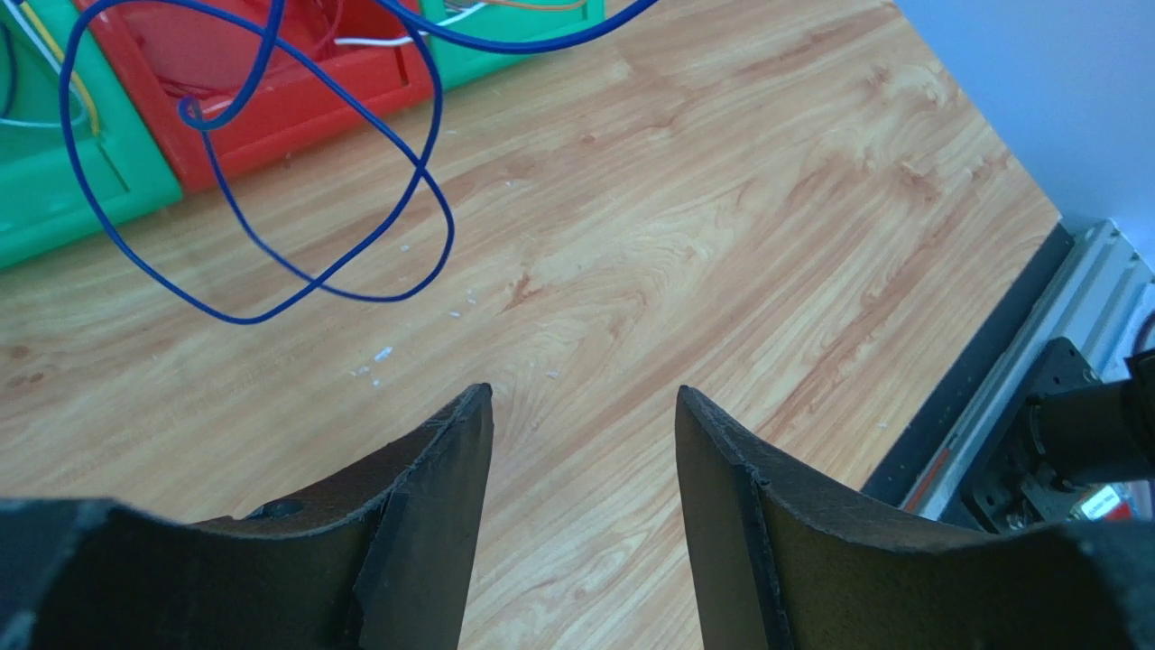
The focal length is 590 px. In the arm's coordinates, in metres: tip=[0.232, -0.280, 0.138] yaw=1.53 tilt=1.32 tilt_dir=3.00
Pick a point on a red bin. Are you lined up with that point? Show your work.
Red bin: pixel (178, 52)
Where the gripper would land if lowered vertically: (479, 483)
Error right in the picture ~ -0.157 m
Error up in the picture ~ 0.176 m
Picture right, in the arm's axes = (cos(yaw), sin(yaw)) = (cos(1.53), sin(1.53)) = (0.041, 0.999)
Picture up, in the arm's axes = (-sin(yaw), cos(yaw)) = (-0.999, 0.041)
Move = error right * picture right + error up * picture up = -0.157 * (0.041, 0.999) + 0.176 * (-0.999, 0.041) = (-0.182, -0.150) m
Target = tip + move = (0.232, -0.280) + (-0.182, -0.150) = (0.050, -0.430) m
Distance to move = sqrt((-0.182)**2 + (-0.150)**2) = 0.236 m
Lined up (within 0.02 m)? 0.236 >= 0.02, so no
